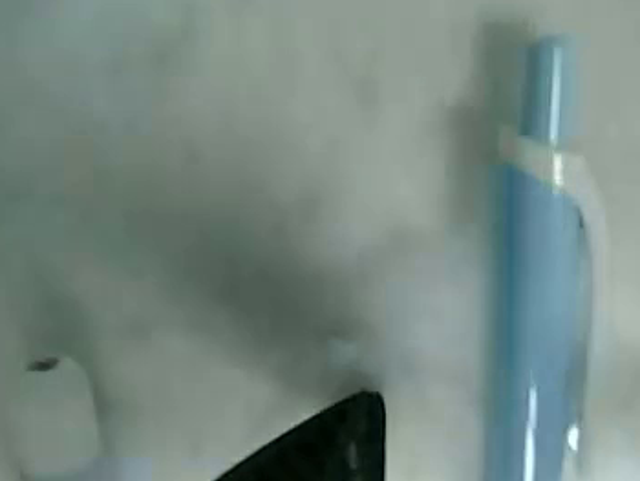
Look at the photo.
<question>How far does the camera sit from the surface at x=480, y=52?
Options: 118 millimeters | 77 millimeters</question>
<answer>118 millimeters</answer>
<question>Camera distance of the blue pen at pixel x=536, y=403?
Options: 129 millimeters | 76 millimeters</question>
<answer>129 millimeters</answer>
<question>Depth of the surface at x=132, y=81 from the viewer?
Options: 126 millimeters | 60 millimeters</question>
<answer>126 millimeters</answer>
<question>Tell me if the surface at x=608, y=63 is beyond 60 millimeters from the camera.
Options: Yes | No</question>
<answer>Yes</answer>
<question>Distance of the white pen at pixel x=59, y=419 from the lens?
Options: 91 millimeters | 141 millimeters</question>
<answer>141 millimeters</answer>
